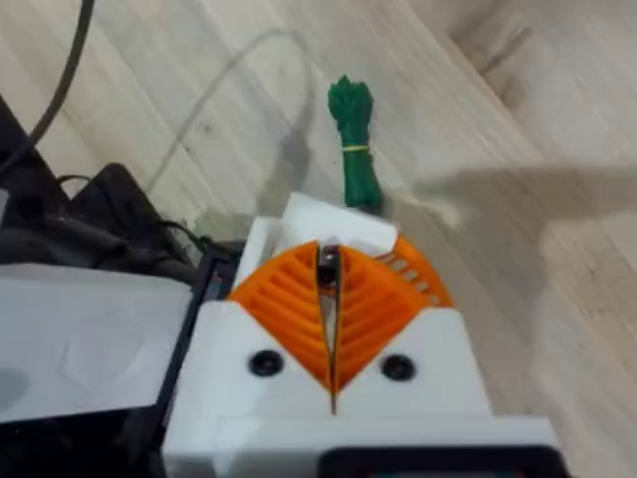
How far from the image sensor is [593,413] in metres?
0.360

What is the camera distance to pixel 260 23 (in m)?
0.403

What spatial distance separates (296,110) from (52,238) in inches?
8.89

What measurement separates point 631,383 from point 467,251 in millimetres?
147

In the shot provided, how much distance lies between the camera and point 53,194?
18.64 inches

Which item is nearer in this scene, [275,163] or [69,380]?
[69,380]

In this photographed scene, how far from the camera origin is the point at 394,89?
1.237 feet

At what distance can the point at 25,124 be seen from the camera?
18.92 inches

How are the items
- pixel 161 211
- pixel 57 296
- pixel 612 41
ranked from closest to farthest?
pixel 57 296 < pixel 612 41 < pixel 161 211

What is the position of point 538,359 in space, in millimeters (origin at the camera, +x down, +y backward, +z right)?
(91, -367, 166)

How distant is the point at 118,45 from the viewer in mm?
443

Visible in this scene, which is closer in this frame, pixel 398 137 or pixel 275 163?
pixel 398 137

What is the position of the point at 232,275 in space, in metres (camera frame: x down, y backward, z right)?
(0.016, -0.219, -0.039)

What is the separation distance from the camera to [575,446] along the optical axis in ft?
1.200

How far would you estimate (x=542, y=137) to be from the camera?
0.351 meters

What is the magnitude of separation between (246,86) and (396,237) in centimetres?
25.8

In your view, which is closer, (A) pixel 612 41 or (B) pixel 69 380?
(B) pixel 69 380

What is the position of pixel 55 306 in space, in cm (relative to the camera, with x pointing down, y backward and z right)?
(2.4, -17.6, -9.5)

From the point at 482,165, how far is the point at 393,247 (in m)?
0.188

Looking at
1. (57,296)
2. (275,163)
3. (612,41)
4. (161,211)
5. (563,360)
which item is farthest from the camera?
(161,211)

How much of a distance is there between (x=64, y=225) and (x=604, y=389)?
1.232 ft

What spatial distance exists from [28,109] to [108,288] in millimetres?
383

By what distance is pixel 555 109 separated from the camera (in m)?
0.347
